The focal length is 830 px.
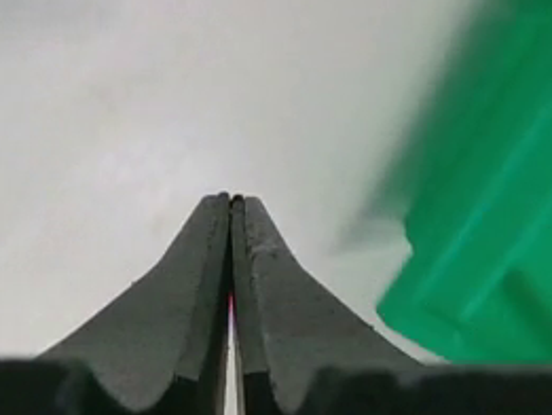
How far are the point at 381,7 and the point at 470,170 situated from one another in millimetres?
61

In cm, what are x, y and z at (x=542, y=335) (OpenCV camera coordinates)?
(9.3, 4.5, 30.3)

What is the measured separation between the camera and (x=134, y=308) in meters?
0.093

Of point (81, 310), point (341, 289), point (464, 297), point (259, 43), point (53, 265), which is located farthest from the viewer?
point (341, 289)

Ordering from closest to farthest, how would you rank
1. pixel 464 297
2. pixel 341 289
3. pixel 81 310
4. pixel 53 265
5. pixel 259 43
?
pixel 259 43 < pixel 53 265 < pixel 81 310 < pixel 464 297 < pixel 341 289

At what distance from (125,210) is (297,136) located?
5.6cm

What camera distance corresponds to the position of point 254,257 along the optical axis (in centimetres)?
11.0

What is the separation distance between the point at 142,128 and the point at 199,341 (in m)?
0.136

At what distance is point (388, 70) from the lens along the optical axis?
0.815 ft

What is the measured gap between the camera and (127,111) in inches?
8.12

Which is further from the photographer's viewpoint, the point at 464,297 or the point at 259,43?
the point at 464,297

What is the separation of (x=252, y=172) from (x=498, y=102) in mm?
75

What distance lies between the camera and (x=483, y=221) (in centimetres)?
26.5

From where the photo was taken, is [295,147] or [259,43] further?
[295,147]

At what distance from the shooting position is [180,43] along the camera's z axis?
198 millimetres

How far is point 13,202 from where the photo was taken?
210 mm

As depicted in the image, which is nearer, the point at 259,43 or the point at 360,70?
the point at 259,43

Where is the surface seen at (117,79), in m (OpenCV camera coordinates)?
(-0.039, -0.031, 0.196)

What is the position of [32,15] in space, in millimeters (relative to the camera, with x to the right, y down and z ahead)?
(-52, -40, 170)

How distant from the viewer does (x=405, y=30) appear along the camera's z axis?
0.238 m

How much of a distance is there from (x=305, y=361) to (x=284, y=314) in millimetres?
14

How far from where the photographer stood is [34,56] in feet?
0.585

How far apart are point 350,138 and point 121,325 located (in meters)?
0.184
